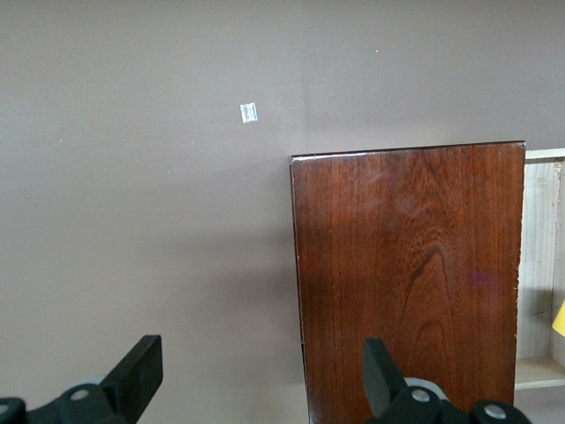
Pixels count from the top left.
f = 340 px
depth of the spot at (504, 34) (millimeters): 547
the spot at (404, 368) observed depth (millimeters): 410
estimated depth of the spot at (23, 162) (millimeters): 568
additional distance the spot at (256, 351) beyond the spot at (457, 31) (millimeters): 86
the spot at (260, 408) depth estimate (millimeters): 650
